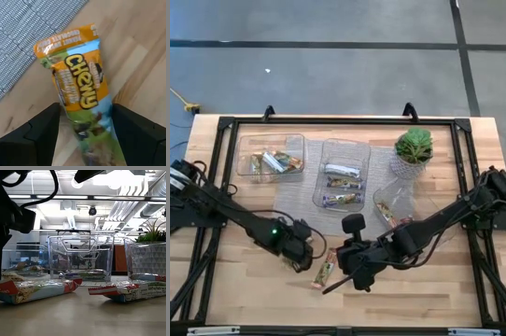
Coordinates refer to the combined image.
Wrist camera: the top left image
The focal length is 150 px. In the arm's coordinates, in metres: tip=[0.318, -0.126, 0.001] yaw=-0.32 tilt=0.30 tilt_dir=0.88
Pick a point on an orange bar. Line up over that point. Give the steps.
Orange bar: at (80, 91)
Where the gripper would land: (88, 111)
Gap right in the picture ≈ -0.009 m
Gap up in the picture ≈ 0.017 m
Picture right, in the arm's axes = (cos(yaw), sin(yaw)) = (cos(-0.32), sin(-0.32)) = (0.949, -0.315)
Picture up, in the arm's axes = (-sin(yaw), cos(yaw)) = (0.315, 0.949)
Move = gap right × picture right + gap up × picture up = -0.009 × (0.949, -0.315) + 0.017 × (0.315, 0.949) = (-0.003, 0.019) m
Target = tip + move = (0.318, -0.126) + (-0.003, 0.019) = (0.315, -0.107) m
Distance to move = √((-0.003)² + 0.019²) = 0.019 m
Lined up before the move (within 0.02 m)? 0.019 < 0.02, so yes
